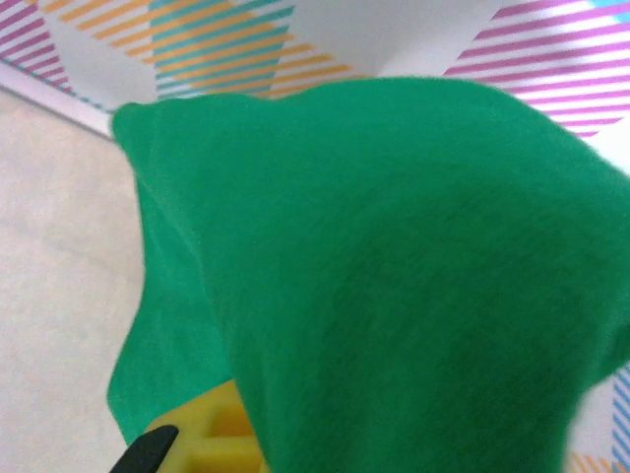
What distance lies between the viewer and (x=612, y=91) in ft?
0.607

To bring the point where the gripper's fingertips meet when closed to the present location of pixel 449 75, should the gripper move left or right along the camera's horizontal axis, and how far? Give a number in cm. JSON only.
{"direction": "right", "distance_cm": 7.4}

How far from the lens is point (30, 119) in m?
0.325

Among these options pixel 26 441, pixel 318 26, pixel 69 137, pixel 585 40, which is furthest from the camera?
pixel 69 137

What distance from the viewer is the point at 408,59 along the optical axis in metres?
0.209

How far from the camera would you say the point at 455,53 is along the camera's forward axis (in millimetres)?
196

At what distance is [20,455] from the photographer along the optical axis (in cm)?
25.8

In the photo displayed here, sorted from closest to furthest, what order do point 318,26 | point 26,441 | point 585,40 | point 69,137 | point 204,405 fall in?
point 204,405 < point 585,40 < point 318,26 < point 26,441 < point 69,137

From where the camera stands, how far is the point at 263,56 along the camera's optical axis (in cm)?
24.1

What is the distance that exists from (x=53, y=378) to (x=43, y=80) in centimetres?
26.3

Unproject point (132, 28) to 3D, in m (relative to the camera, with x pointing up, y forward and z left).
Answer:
(0.141, 0.259, 0.120)

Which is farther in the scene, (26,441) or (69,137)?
(69,137)

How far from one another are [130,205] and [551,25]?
1.017 feet

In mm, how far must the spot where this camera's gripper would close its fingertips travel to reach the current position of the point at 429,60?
182

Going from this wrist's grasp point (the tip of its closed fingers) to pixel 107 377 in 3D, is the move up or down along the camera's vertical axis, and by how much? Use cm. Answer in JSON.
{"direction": "down", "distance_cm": 6.9}

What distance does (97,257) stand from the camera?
0.308m

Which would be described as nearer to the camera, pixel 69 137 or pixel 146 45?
pixel 146 45

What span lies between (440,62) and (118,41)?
0.224 metres

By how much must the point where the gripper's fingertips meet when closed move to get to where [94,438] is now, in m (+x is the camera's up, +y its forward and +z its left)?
(-0.107, 0.179, 0.154)

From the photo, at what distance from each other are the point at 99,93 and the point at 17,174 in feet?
0.319

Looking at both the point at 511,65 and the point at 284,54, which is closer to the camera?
the point at 511,65

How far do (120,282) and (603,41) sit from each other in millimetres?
335

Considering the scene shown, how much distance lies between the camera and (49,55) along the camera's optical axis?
0.318 m

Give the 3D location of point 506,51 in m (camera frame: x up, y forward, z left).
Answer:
(0.090, 0.186, -0.095)

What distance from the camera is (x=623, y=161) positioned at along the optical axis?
0.217 metres

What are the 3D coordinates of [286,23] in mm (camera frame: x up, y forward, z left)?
(120, 215, 13)

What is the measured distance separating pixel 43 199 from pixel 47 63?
0.121 m
